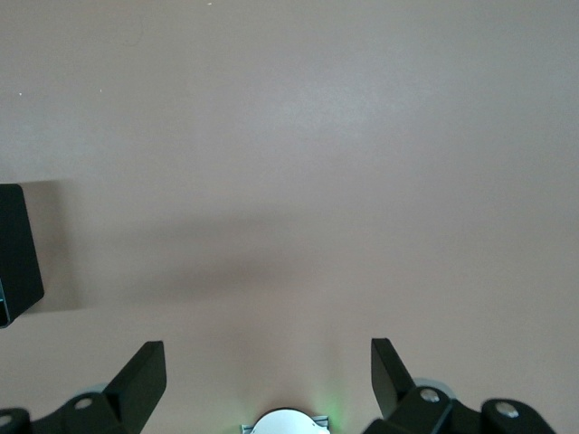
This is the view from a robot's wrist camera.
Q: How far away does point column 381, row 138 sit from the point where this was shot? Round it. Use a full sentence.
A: Point column 381, row 138 is at a depth of 64cm.
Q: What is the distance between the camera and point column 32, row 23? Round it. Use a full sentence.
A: The distance from the camera to point column 32, row 23 comes out to 59cm.
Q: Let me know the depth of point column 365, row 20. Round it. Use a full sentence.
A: The camera is separated from point column 365, row 20 by 60cm.
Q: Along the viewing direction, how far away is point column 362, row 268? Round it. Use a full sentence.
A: The estimated depth of point column 362, row 268 from the camera is 68cm.
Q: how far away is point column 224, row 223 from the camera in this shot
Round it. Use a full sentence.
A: The distance between the lens and point column 224, row 223 is 66cm.
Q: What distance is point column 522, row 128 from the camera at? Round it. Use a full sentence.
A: From where the picture was taken, point column 522, row 128 is about 64cm away.
